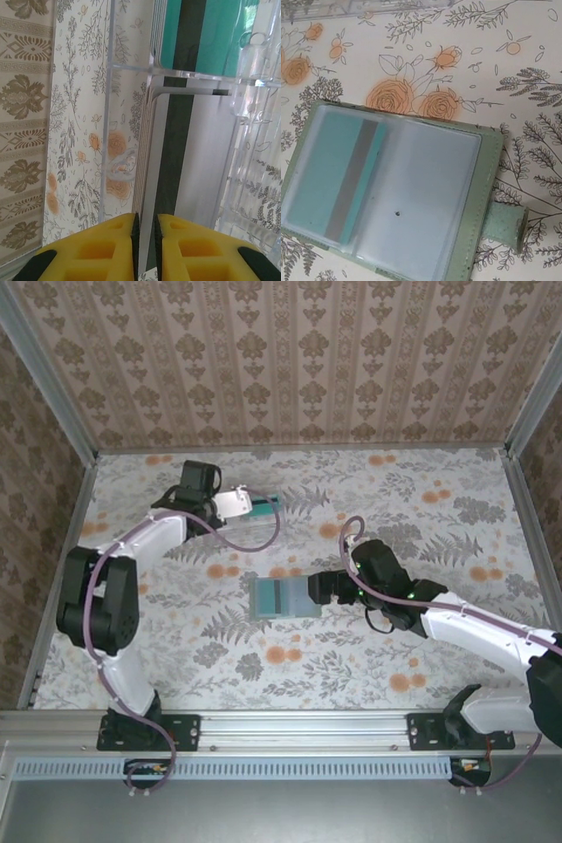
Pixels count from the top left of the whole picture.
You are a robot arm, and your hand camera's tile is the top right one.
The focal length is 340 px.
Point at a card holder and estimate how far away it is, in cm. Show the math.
Location: (420, 206)
Opposite edges: (379, 271), (439, 121)
Size in pixels = √((439 − 379)² + (271 − 121)²) = 162 px
Actual size ≈ 10.4 cm
Distance from the camera = focal length × actual size / size in pixels = 340 × 10.4 / 162 = 21.8 cm
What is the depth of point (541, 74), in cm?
21.6
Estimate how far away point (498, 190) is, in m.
0.205
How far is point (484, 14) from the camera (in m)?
0.245
